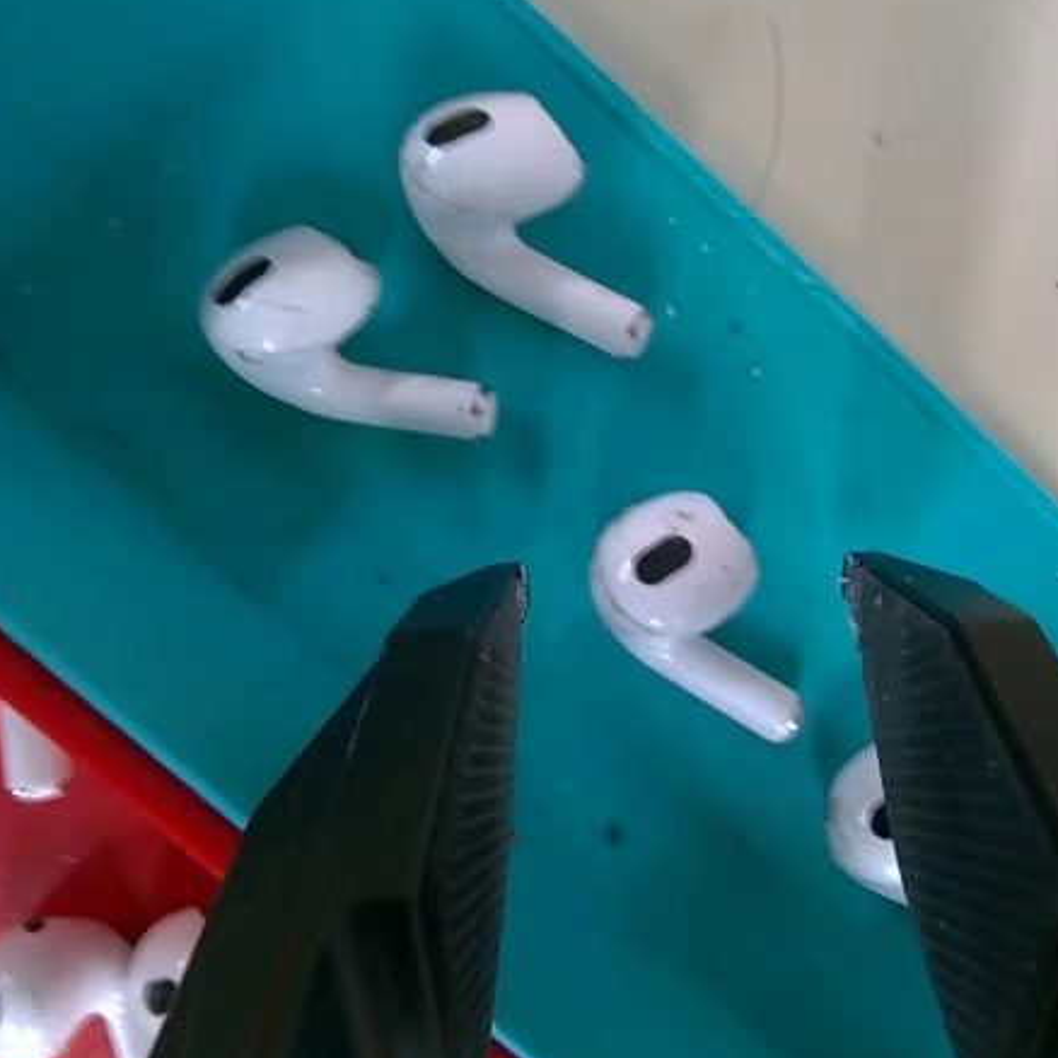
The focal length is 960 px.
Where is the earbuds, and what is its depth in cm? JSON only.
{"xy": [684, 595], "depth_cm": 10.8}
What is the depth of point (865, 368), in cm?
12.4
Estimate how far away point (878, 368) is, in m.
0.124
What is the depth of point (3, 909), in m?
0.129
